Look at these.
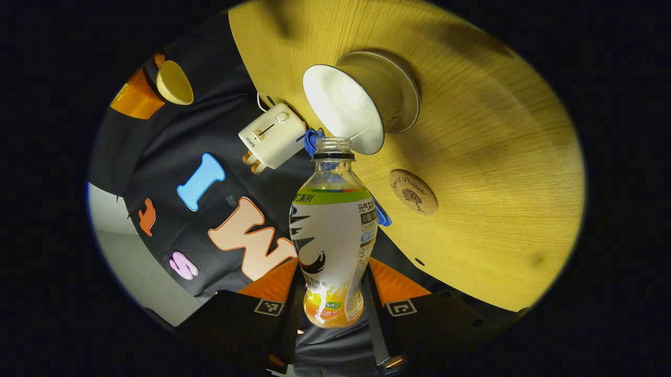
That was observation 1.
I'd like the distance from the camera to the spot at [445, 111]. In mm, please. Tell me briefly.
88 millimetres, roughly.
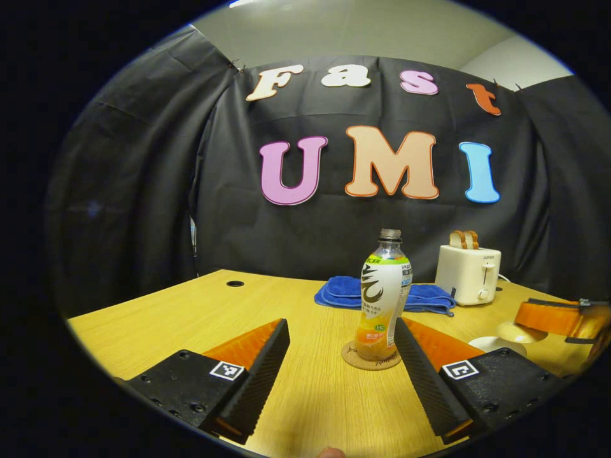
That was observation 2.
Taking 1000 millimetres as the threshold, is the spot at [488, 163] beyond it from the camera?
nope
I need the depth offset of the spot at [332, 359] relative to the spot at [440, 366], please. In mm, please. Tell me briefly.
Around 164 millimetres deeper.
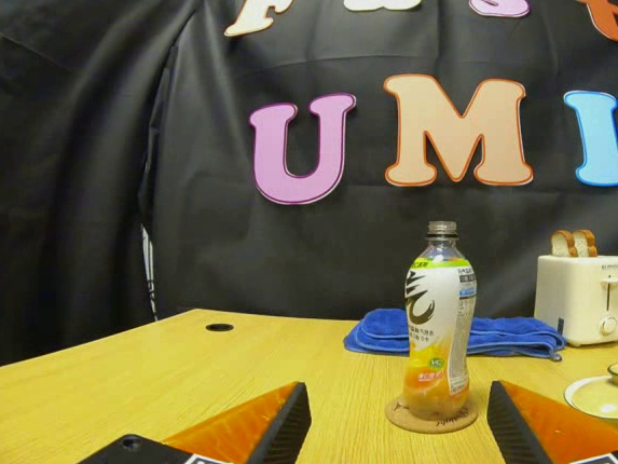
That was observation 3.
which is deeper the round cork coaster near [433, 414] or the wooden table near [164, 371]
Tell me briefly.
The wooden table is farther.
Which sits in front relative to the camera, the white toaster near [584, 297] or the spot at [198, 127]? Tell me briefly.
The white toaster near [584, 297], I think.
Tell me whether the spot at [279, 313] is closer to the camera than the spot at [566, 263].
nope
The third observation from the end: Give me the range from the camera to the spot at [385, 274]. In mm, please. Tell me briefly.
Roughly 101 millimetres.
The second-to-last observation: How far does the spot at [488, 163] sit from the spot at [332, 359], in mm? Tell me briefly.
That's roughly 900 millimetres.
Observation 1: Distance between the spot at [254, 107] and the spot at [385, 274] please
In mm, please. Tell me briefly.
Roughly 775 millimetres in a straight line.
